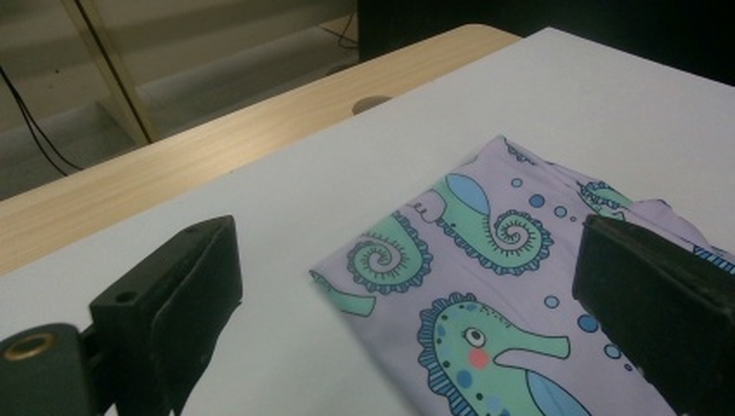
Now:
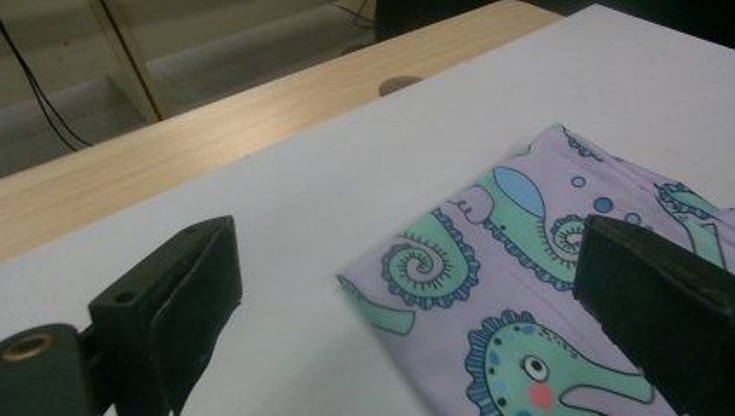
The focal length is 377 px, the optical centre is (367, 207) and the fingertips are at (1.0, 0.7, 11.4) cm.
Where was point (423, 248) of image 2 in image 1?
[384, 244]
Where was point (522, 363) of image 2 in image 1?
[464, 333]
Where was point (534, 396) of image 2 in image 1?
[473, 358]
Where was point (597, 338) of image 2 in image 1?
[527, 311]
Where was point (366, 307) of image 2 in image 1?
[334, 296]
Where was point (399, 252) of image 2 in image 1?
[363, 248]
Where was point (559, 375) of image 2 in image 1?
[494, 341]
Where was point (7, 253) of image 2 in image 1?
[14, 265]
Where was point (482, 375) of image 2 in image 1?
[431, 344]
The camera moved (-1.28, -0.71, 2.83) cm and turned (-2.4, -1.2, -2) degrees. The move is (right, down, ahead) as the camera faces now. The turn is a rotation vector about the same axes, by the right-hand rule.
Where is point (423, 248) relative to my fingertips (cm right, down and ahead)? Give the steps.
Match in image 1: (384, 244)
Lens distortion: small
Without the rotation = (384, 244) rotated by (2.4, 1.2, 2) degrees = (391, 229)
Parallax in x = 391 − 423 = -32 px
Pixels from centre = 391 − 367 = 24 px
Depth = (focal length × move right − pixels from centre × move ahead) / parallax = (377 × (-1.28) − 24 × 2.83) / (-32) = (-482.56 − 67.92) / (-32) = -550.48 / (-32) = 17.2 cm
Right of the camera = (x − centre x) × depth / focal length = (423 − 367) × 17.2 / 377 = 2.6 cm
Down from the camera = (y − centre y) × depth / focal length = (248 − 207) × 17.2 / 377 = 1.9 cm
From the fingertips = (right, down, depth) − fingertips = (2.6, 1.9, 17.2) − (1.0, 0.7, 11.4) = (1.6, 1.2, 5.8) cm
Would the fingertips close on that exact spot? no
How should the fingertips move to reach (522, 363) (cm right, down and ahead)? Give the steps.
Match in image 1: (464, 333)
Lens distortion: small
Without the rotation = (464, 333) rotated by (2.4, 1.2, 2) degrees = (467, 320)
Parallax in x = 467 − 522 = -55 px
Pixels from centre = 467 − 367 = 100 px
Depth = (focal length × move right − pixels from centre × move ahead) / parallax = (377 × (-1.28) − 100 × 2.83) / (-55) = (-482.56 − 283) / (-55) = -765.56 / (-55) = 13.9 cm
Right of the camera = (x − centre x) × depth / focal length = (522 − 367) × 13.9 / 377 = 5.7 cm
Down from the camera = (y − centre y) × depth / focal length = (363 − 207) × 13.9 / 377 = 5.8 cm
From the fingertips = (right, down, depth) − fingertips = (5.7, 5.8, 13.9) − (1.0, 0.7, 11.4) = (4.7, 5.1, 2.5) cm
Would the fingertips close on that exact spot? no
